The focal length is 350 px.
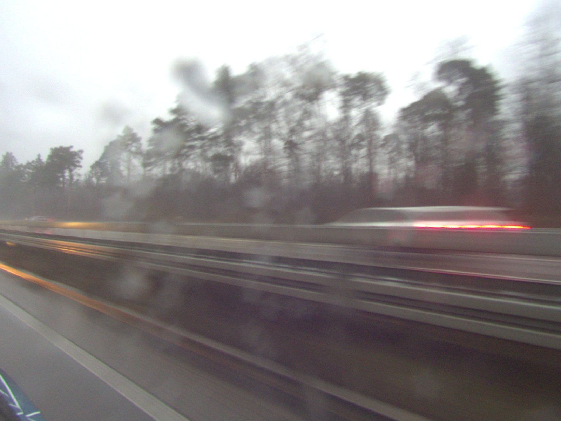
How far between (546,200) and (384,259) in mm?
7031

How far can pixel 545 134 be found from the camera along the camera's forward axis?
8.23m

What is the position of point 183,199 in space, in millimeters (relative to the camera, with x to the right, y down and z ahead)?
(-15912, -1789, 57748)

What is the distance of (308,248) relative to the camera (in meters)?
4.15

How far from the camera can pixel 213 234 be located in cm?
2642

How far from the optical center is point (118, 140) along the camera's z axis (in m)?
75.2

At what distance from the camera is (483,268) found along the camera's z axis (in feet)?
10.5

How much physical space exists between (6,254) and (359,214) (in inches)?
561

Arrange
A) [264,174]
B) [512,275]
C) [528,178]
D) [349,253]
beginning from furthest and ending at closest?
[264,174] → [528,178] → [349,253] → [512,275]

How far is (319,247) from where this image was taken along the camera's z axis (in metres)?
4.02

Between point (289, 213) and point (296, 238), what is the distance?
34.9 metres

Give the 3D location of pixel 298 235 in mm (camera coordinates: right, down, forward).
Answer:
(220, 295, 4317)

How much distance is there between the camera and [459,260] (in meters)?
3.21

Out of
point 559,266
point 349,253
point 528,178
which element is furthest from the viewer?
point 528,178

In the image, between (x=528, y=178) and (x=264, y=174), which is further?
(x=264, y=174)

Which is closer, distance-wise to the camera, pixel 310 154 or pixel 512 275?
pixel 512 275

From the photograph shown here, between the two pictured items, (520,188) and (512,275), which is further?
(520,188)

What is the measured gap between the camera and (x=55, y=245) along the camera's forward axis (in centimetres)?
1017

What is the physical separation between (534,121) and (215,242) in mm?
8113

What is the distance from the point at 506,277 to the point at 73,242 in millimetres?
10556

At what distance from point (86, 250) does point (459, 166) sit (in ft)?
159

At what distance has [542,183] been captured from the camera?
27.3 feet

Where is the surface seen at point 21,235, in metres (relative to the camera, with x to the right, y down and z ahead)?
(-10.58, 1.00, 14.37)
